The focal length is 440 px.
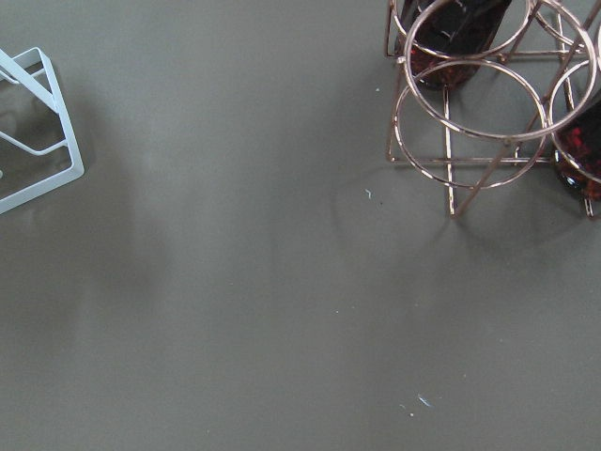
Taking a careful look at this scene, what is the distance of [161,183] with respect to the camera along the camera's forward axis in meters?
0.340

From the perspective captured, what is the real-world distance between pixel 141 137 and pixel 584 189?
1.068 ft

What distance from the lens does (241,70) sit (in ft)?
1.182

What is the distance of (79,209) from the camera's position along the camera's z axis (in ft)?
1.125

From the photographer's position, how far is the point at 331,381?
28.4 cm

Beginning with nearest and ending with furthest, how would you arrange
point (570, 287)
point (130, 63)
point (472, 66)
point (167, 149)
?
point (570, 287), point (472, 66), point (167, 149), point (130, 63)

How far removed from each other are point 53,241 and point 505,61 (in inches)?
14.68

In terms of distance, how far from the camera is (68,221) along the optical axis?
34.1 cm

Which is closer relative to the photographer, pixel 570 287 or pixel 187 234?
pixel 570 287

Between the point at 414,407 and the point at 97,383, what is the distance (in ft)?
0.703

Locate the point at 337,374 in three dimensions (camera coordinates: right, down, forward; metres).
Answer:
(0.024, 0.095, 0.284)

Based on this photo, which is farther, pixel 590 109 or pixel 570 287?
pixel 570 287

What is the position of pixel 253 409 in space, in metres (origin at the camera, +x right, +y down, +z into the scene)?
(-0.031, 0.118, 0.285)

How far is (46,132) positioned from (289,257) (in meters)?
0.236

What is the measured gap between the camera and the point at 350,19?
362 mm

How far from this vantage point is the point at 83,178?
1.150ft

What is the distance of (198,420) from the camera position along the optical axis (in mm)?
287

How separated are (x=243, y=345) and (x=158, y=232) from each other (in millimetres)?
107

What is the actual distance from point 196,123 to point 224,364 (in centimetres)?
18.8

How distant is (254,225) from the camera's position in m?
0.320

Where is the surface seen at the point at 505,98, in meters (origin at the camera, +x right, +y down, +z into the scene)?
(0.152, -0.097, 0.325)

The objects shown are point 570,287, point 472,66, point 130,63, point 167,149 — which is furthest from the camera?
point 130,63

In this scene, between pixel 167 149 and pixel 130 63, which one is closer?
pixel 167 149
